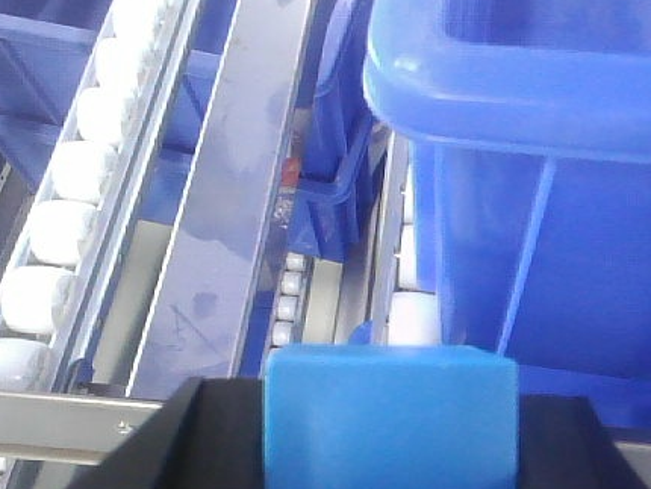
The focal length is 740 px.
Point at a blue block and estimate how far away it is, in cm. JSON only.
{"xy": [389, 442], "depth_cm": 9.8}
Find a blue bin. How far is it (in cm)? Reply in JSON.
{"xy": [635, 126], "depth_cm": 15.7}
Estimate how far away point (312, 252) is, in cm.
103.2
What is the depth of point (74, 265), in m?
0.36
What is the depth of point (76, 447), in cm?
29.6
